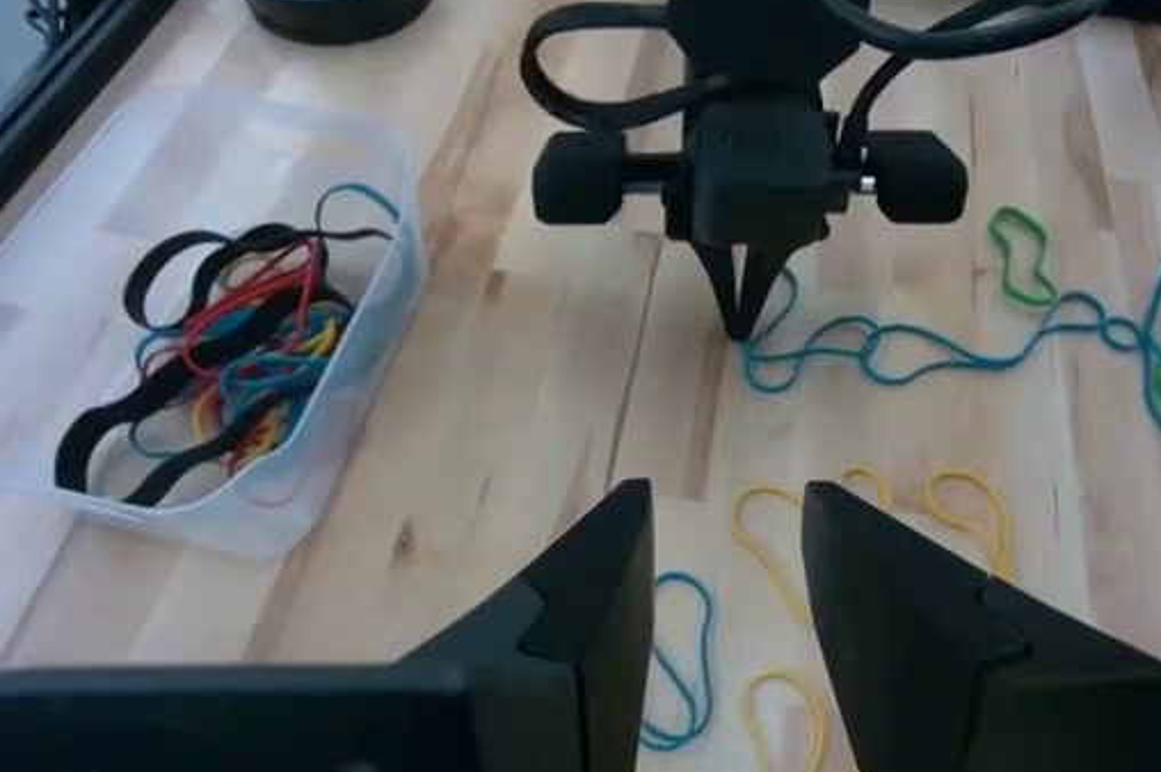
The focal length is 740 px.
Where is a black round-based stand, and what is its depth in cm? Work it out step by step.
Pixel: (321, 3)
Opposite edges: (250, 5), (426, 5)
Size in pixels = 426 - 250 = 176 px
True size ≈ 11.0 cm
Depth = focal length · true size / size in pixels = 740 · 11.0 / 176 = 46.2 cm
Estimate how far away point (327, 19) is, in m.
0.47
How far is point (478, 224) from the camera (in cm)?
41.4
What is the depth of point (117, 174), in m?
0.42
